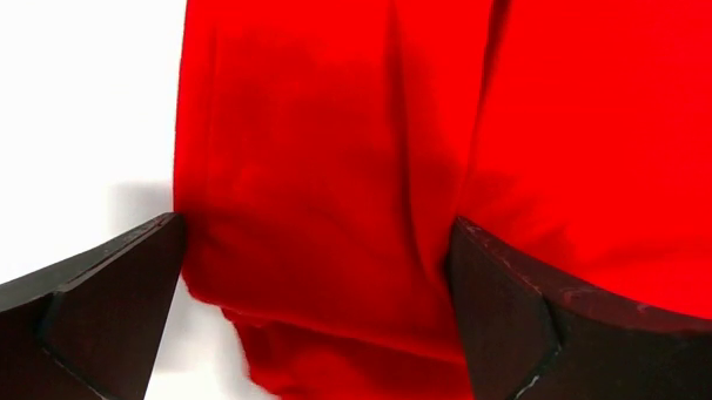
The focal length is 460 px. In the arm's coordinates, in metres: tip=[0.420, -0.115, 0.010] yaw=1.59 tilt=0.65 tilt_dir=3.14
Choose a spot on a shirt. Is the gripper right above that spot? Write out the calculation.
Shirt: at (349, 146)
Going straight down, the gripper lands at: (310, 225)
Offset right in the picture ≈ 0.013 m
Offset up in the picture ≈ 0.027 m
Picture right, in the arm's axes = (cos(yaw), sin(yaw)) = (cos(1.59), sin(1.59)) = (-0.019, 1.000)
Picture up, in the arm's axes = (-sin(yaw), cos(yaw)) = (-1.000, -0.019)
Move = offset right × picture right + offset up × picture up = 0.013 × (-0.019, 1.000) + 0.027 × (-1.000, -0.019) = (-0.027, 0.012) m
Goal = tip + move = (0.420, -0.115) + (-0.027, 0.012) = (0.393, -0.103) m
Distance to move = √((-0.027)² + 0.012²) = 0.030 m
Lined up (within 0.02 m)? 0.030 ≥ 0.02, so no
